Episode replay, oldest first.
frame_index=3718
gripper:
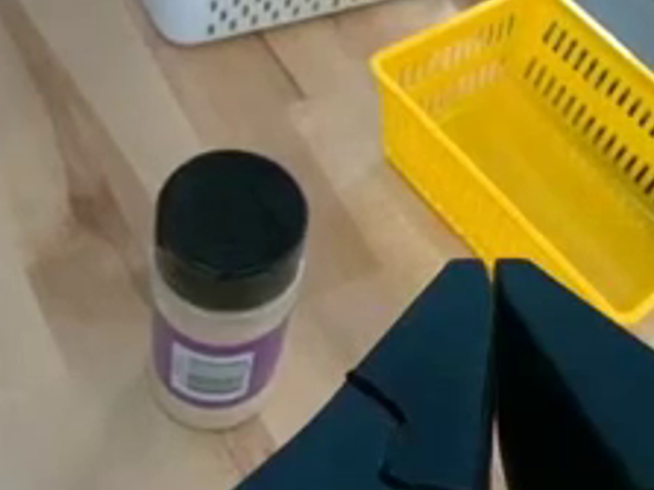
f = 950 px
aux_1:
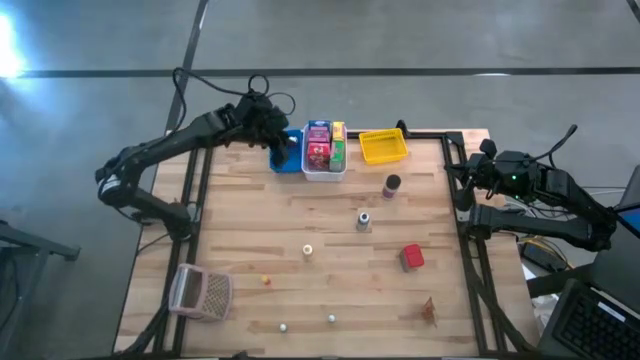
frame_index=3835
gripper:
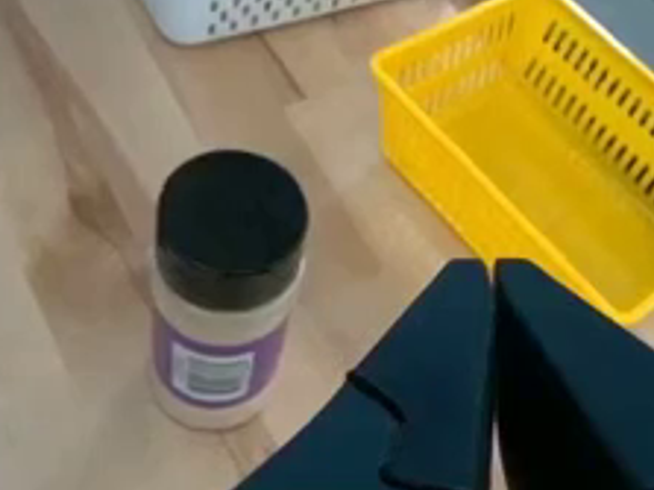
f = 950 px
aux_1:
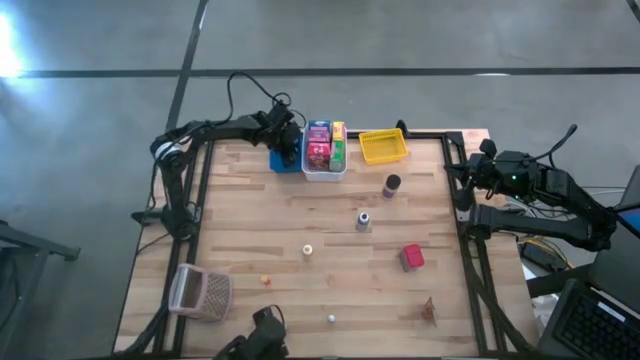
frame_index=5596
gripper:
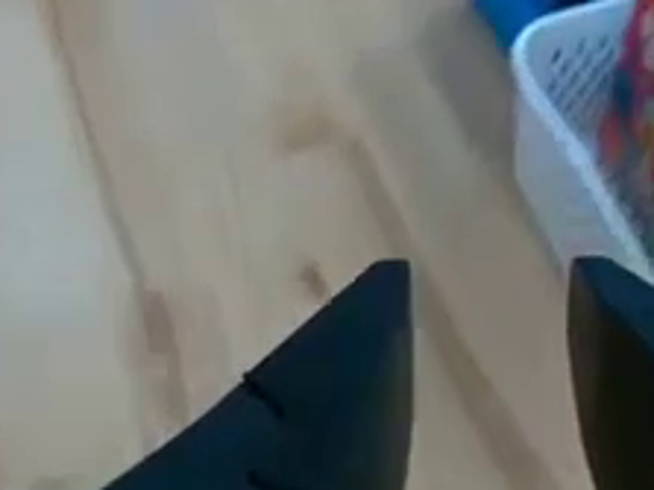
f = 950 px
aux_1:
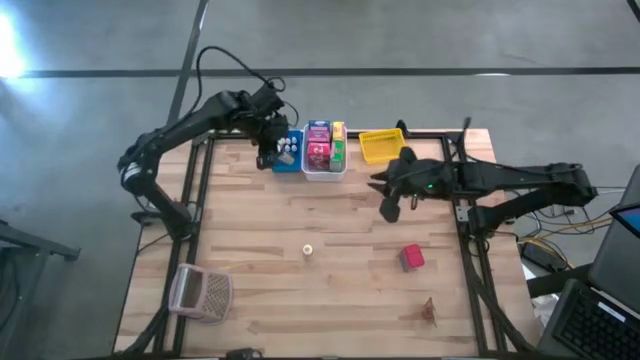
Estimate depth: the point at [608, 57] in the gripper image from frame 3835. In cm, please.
About 42.2 cm.

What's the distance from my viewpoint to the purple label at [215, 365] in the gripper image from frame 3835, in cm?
About 32.2 cm.

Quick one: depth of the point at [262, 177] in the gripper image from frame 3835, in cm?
About 29.2 cm.

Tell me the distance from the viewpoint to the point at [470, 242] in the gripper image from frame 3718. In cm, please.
About 41.2 cm.

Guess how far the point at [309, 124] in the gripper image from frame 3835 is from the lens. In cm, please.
About 44.5 cm.

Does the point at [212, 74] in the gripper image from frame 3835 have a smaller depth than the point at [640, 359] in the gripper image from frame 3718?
No.

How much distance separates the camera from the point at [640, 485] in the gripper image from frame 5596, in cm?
About 8.3 cm.

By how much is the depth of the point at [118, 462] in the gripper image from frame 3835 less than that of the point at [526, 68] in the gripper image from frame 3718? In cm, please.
10.5 cm.

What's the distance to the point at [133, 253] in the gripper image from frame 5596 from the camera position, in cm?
About 42.8 cm.

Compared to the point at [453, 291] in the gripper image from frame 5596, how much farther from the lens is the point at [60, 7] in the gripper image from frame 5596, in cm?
About 10.1 cm.

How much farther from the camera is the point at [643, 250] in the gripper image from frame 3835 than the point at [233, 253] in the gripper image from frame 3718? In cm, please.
15.1 cm.

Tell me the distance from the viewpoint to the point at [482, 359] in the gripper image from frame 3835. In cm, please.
About 8.1 cm.

